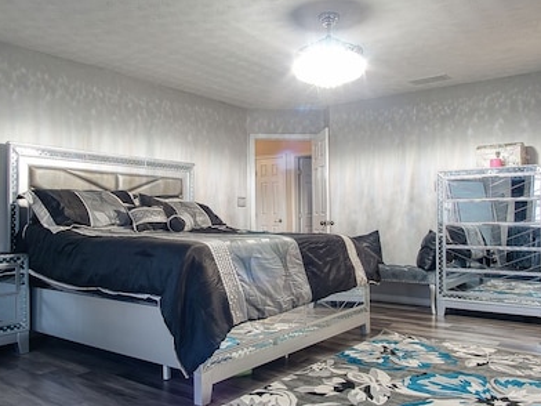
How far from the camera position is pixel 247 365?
110 inches

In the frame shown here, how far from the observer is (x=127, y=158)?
4850 millimetres

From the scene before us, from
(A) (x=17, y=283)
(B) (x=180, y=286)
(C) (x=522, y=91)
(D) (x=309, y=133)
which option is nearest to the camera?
(B) (x=180, y=286)

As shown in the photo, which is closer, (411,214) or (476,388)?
(476,388)

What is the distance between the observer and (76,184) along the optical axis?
4.37m

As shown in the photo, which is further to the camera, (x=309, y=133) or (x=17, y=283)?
(x=309, y=133)

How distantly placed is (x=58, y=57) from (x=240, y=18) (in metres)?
1.94

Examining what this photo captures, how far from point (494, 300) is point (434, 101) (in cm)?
237

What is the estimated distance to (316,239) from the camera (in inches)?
139

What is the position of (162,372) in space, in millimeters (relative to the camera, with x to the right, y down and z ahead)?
(-705, 1102, 3070)

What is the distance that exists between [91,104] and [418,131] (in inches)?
145

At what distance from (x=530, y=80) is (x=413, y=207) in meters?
1.82

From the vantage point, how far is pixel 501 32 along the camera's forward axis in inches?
152

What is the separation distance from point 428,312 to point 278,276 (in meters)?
2.64

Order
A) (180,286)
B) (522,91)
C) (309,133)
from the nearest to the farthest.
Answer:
(180,286) < (522,91) < (309,133)

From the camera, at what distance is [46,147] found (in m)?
4.20

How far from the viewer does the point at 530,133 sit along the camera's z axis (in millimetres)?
5017

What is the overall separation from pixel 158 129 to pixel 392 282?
3.25 m

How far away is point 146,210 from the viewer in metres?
4.27

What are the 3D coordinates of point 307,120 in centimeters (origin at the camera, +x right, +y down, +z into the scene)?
(50, -111, 648)

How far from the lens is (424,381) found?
111 inches

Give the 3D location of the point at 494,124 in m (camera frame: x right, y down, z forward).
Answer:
(2.46, -0.85, 5.23)

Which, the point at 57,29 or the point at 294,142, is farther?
the point at 294,142
